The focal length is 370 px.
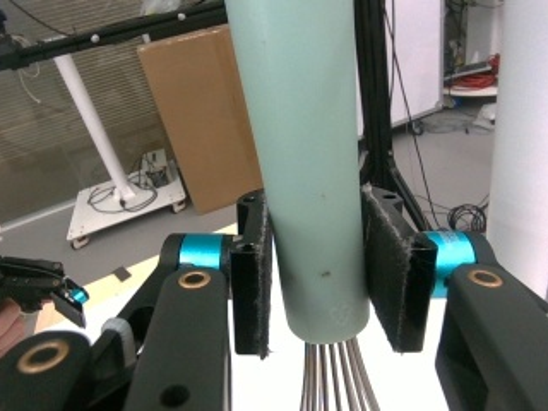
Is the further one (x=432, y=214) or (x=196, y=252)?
(x=432, y=214)

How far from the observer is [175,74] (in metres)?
1.726

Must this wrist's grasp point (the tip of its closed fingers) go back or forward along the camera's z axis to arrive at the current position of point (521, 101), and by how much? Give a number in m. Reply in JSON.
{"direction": "back", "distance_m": 0.021}

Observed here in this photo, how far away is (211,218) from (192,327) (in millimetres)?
1997

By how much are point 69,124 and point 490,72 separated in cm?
281.4

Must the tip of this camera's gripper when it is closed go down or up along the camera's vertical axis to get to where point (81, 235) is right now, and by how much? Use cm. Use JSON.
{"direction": "down", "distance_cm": 15.8}

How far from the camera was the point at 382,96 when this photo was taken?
136.3cm

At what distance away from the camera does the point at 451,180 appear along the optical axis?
6.163 ft

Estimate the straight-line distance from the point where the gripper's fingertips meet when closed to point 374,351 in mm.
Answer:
362

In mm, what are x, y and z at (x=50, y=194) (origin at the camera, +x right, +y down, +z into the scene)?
(-1499, -75, 2499)

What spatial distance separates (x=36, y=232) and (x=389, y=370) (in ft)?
8.307

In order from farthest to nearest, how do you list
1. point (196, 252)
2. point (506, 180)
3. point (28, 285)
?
1. point (28, 285)
2. point (506, 180)
3. point (196, 252)

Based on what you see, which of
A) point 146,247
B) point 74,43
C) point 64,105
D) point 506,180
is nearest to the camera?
point 506,180

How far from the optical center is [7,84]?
2.158 metres

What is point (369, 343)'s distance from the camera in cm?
43.1

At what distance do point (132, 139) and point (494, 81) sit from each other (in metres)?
2.452

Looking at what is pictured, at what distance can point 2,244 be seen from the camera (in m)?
2.317

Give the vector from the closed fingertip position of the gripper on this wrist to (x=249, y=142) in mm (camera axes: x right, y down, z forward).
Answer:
(-143, -341, 1888)

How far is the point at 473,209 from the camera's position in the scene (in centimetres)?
149.1

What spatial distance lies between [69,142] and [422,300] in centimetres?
272.9

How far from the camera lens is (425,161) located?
208.8 cm

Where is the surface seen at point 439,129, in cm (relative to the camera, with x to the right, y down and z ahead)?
(107.7, -49.7, 240.8)

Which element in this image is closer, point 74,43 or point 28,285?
point 28,285

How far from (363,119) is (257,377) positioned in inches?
47.23

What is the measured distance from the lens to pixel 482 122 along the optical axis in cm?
233.4

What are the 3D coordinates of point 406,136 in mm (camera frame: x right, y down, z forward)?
(864, -452, 2412)
